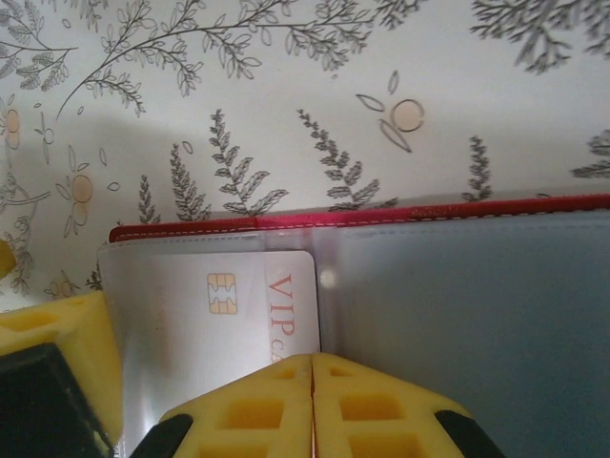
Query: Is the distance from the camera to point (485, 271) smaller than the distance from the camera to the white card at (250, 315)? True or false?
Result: True
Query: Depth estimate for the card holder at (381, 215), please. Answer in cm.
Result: Approximately 8.9 centimeters.
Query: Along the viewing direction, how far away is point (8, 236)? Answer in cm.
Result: Its depth is about 17.3 centimeters.
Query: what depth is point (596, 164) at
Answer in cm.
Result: Roughly 6.9 centimeters.
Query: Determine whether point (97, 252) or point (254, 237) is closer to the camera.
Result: Point (254, 237) is closer.
